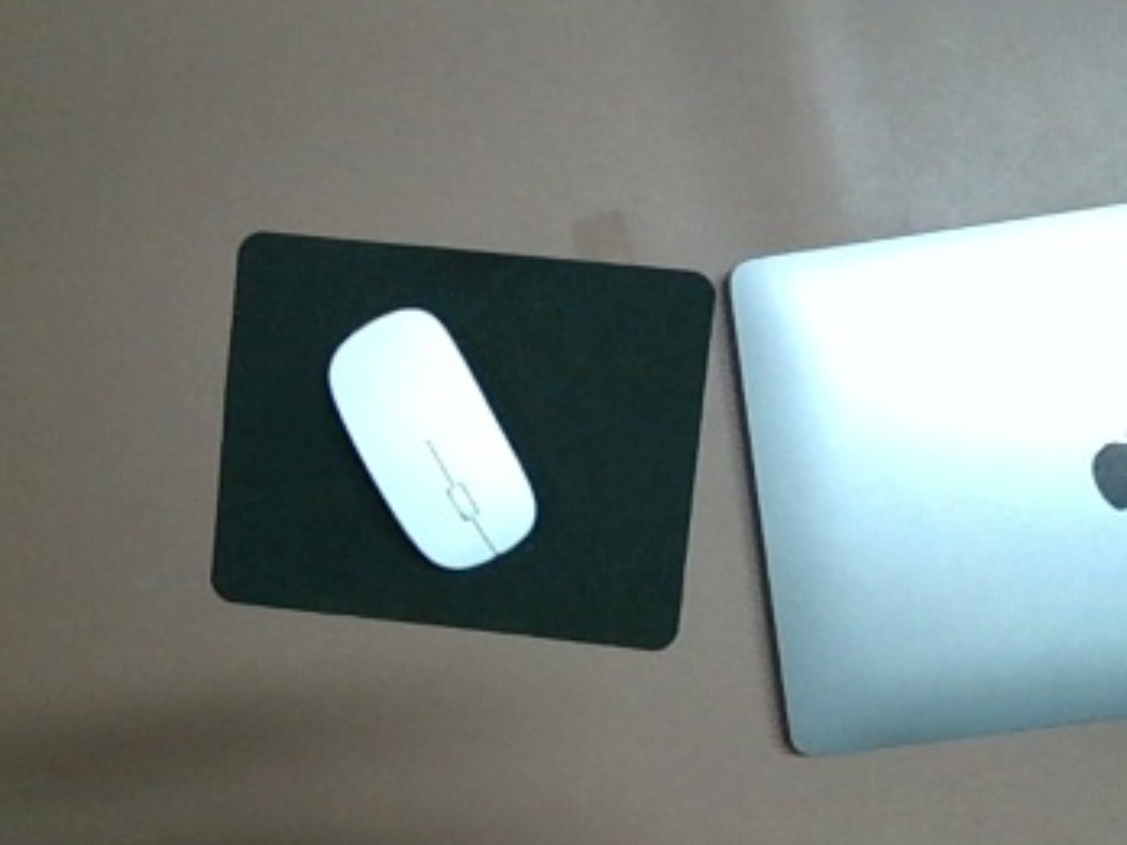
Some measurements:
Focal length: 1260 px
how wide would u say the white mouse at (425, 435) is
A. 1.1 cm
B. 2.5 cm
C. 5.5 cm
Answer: C
